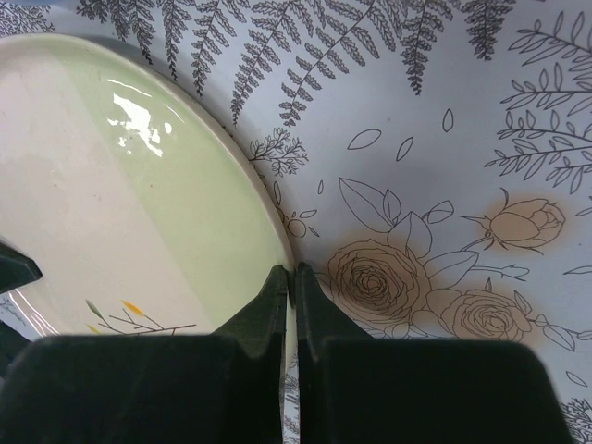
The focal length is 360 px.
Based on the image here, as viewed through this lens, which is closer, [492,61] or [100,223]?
[492,61]

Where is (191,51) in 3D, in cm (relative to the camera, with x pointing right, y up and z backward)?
(-3.8, 6.4, -13.3)

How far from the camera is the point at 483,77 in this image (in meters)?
0.098

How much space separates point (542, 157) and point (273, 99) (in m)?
0.085

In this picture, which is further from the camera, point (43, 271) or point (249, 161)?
point (43, 271)

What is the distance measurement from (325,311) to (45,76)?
0.154 metres

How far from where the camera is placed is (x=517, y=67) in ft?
0.308

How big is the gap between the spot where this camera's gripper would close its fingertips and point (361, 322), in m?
0.037

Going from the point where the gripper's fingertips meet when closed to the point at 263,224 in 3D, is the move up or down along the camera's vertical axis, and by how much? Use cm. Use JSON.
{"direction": "up", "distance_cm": 2.0}

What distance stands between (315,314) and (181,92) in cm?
10.0

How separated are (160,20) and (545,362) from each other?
185mm

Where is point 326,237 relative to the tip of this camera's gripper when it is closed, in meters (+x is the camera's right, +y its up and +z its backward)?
(0.013, 0.015, 0.006)

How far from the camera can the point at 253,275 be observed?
0.157 metres

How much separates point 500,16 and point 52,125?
17.9cm

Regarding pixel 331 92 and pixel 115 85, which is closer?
pixel 331 92

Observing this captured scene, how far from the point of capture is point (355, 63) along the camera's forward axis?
111 mm

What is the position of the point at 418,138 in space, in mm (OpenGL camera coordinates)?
(38, 27, -112)

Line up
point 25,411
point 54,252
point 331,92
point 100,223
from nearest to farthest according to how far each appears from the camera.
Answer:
point 25,411, point 331,92, point 100,223, point 54,252

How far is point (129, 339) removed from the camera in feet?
0.111

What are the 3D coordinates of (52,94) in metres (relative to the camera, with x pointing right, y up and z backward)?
(-0.106, 0.057, -0.156)

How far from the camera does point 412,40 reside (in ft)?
0.333

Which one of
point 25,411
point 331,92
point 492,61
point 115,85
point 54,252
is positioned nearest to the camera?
point 25,411

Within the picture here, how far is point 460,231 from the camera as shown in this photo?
0.119 metres

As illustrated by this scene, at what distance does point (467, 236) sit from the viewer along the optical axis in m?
0.119

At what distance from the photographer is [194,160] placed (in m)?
0.143

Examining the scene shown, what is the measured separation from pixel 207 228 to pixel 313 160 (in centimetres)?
5.6

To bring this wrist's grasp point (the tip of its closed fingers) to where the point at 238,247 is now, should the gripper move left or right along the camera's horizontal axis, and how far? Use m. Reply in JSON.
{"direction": "left", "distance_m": 0.023}
